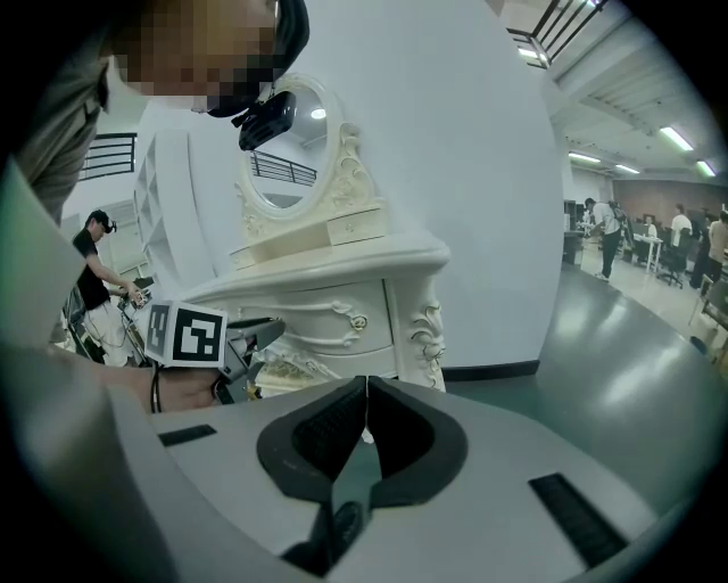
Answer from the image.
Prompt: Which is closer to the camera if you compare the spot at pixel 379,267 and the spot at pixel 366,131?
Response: the spot at pixel 379,267

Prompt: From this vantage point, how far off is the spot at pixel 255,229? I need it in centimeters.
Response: 70.8 centimeters

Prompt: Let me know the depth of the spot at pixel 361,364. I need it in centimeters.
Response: 28.0 centimeters

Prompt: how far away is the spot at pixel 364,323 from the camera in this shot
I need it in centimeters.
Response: 25.3 centimeters

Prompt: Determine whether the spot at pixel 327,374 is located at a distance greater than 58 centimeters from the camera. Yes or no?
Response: no

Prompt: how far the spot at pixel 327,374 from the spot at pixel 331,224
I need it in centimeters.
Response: 42.4 centimeters

